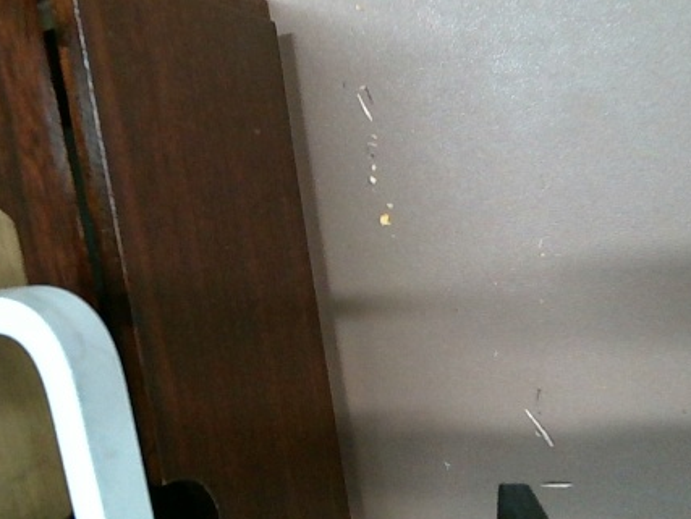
**In this picture, how far from the camera is the handle bar near column 72, row 403 (m)?**
0.116 metres

**how far is the handle bar near column 72, row 403 from the point at column 36, row 275 in real life
Report lengths in m.**
0.045 metres

**In this picture, how far from the camera is the point at column 225, row 181 (m)?**
0.208 metres

**Guess how far the point at column 342, row 26 is from the lens. Report lengths in m.**
0.245 metres

